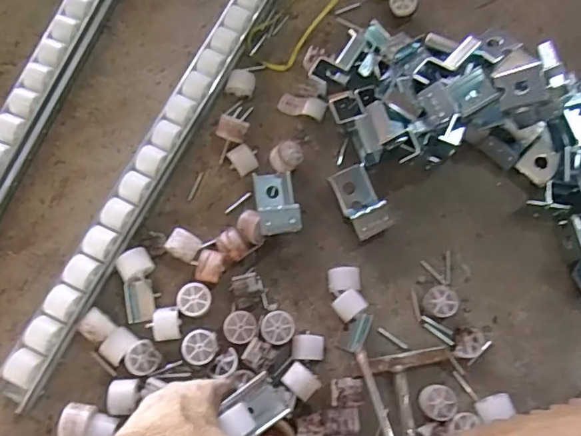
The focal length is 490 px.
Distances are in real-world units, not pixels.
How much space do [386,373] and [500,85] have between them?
0.341 metres

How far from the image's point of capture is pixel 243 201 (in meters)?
0.588

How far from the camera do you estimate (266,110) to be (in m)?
0.623

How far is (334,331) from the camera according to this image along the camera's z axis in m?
0.548

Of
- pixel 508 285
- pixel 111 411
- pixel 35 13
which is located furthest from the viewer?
pixel 35 13

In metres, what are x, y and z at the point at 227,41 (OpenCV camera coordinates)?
(-0.078, -0.218, 0.608)

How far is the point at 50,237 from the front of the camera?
1.870ft

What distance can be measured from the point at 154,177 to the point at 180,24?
23.6cm

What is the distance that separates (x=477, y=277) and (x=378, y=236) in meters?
0.124

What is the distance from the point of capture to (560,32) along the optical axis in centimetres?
67.8

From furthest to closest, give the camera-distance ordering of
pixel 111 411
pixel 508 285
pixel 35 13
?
pixel 35 13, pixel 508 285, pixel 111 411

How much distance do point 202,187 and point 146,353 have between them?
0.201 metres

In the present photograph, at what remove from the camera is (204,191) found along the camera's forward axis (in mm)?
593

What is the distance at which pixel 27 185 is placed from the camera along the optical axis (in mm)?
583

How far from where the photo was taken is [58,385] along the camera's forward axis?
527mm

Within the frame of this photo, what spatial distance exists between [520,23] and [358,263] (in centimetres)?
41.2

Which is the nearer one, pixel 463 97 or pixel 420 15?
pixel 463 97

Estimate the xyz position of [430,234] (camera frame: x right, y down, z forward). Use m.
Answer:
(0.166, 0.019, 0.586)

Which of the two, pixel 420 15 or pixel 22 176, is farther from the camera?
pixel 420 15

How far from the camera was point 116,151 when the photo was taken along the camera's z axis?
59.9 cm

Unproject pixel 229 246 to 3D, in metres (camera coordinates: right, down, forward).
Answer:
(-0.067, 0.031, 0.538)

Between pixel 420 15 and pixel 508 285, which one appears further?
pixel 420 15

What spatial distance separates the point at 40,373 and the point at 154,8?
18.71 inches
